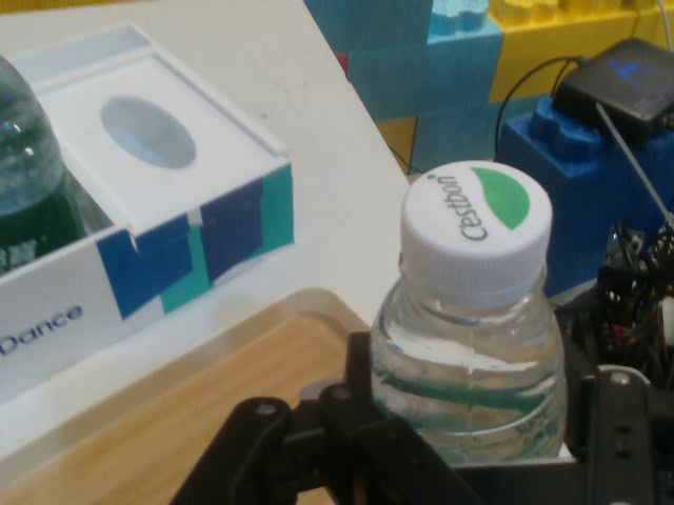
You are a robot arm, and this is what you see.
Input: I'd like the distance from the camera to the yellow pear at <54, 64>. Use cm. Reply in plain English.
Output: I can't tell, because I don't see any yellow pear.
